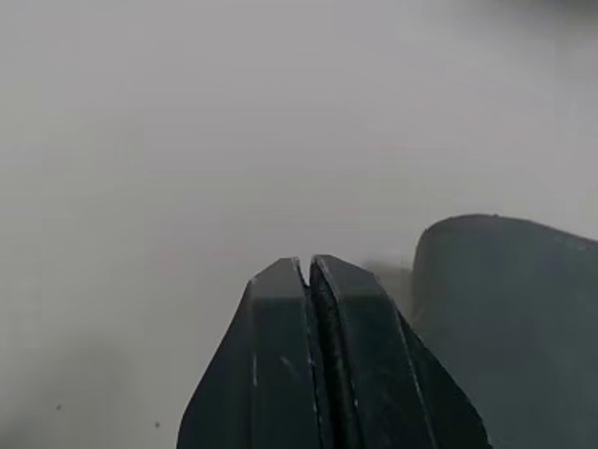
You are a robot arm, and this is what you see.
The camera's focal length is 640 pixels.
Along the viewing direction, how far away is the surface at x=571, y=347 in metres? Return JSON.
=> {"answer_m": 0.145}
What's the spatial distance between the surface at x=571, y=347 and the surface at x=593, y=353 in metres? Return JSON.
=> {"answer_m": 0.005}
Is the surface at x=20, y=311 nearer than 0.09 m to the camera or not? Return JSON.
=> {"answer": false}
Give me the depth of the surface at x=222, y=396. Measure in metres. Return JSON.
=> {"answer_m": 0.066}
If I'm looking through this camera, how far away is the surface at x=342, y=379 in metres? Return JSON.
=> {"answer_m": 0.068}
How far does the camera sit from the surface at x=425, y=436 in metres? Return JSON.
=> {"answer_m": 0.062}
Depth estimate for the surface at x=268, y=411, please. Measure in metres. Return JSON.
=> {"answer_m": 0.063}
Depth of the surface at x=593, y=353 from the viewer in metres? Return JSON.
=> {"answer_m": 0.145}
